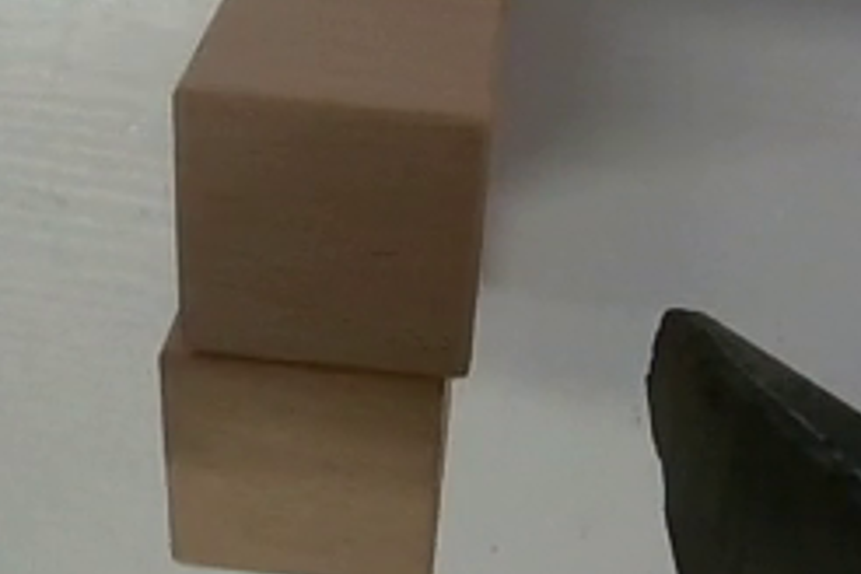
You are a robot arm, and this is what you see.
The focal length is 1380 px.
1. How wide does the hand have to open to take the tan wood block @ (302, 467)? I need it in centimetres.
2.9 cm
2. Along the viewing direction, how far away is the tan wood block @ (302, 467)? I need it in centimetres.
14.6 cm
